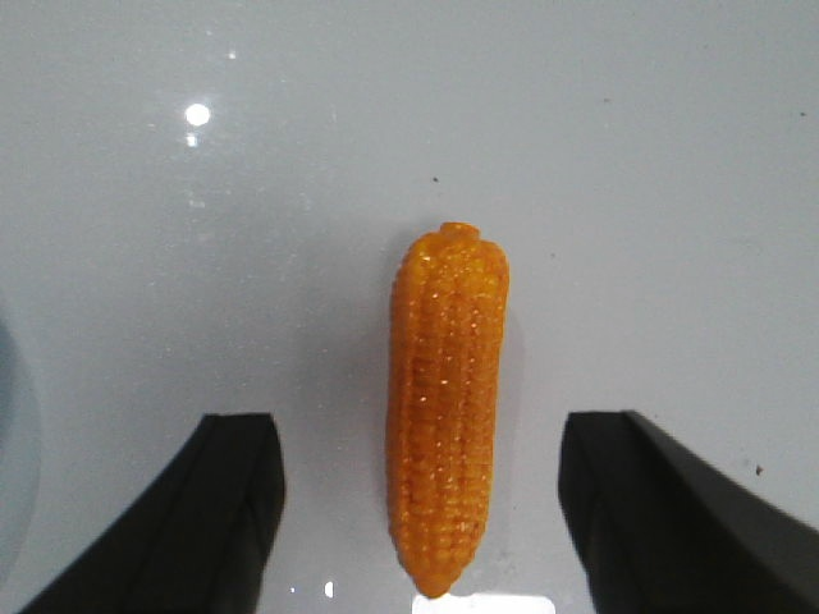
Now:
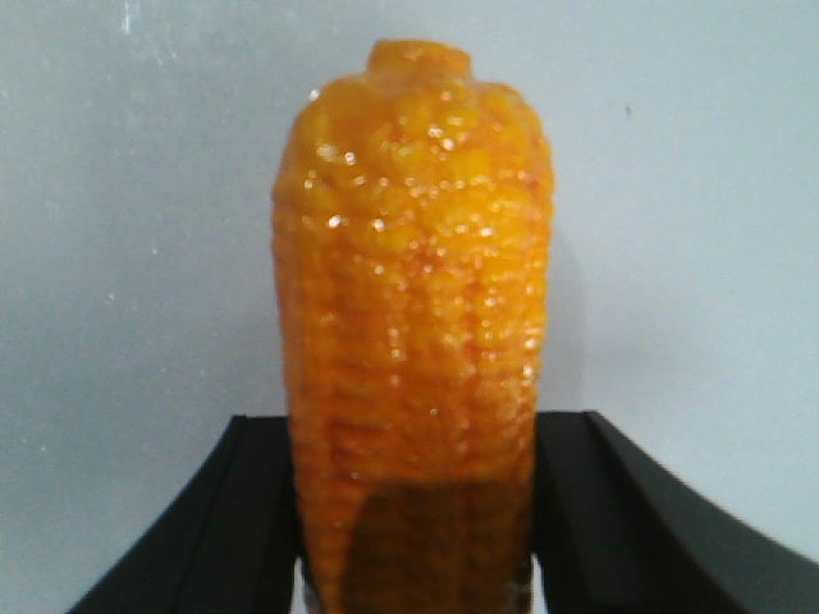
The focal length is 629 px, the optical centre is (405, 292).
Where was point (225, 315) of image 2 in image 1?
[355, 334]
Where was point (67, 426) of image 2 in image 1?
[270, 379]
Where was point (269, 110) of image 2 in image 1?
[388, 245]
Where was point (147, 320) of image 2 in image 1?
[318, 332]
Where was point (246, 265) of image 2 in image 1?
[368, 312]
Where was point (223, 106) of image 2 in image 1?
[368, 241]
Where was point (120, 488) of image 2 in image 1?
[290, 414]
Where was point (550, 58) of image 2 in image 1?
[517, 237]
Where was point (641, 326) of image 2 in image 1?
[556, 364]
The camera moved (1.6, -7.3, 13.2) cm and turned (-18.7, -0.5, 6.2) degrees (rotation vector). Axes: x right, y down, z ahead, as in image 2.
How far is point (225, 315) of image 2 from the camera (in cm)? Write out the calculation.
In image 1: (355, 334)
Lens distortion: small
Corrected for the turn = (355, 334) rotated by (18.7, 0.5, -6.2) degrees = (353, 130)
Disparity in y = 130 - 315 = -185 px
Pixels from centre = 130 - 292 = -162 px
Depth = (focal length * move down - pixels from centre * move ahead) / disparity = (629 * (-7.3) - (-162) * 13.2) / (-185) = (-4591.7 - (-2138.4)) / (-185) = -2453.3 / (-185) = 13.3 cm
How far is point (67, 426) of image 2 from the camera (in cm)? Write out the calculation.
In image 1: (270, 379)
Lens distortion: small
Corrected for the turn = (270, 379) rotated by (18.7, 0.5, -6.2) degrees = (274, 186)
Disparity in y = 186 - 426 = -240 px
Pixels from centre = 186 - 292 = -106 px
Depth = (focal length * move down - pixels from centre * move ahead) / disparity = (629 * (-7.3) - (-106) * 13.2) / (-240) = (-4591.7 - (-1399.2)) / (-240) = -3192.5 / (-240) = 13.3 cm
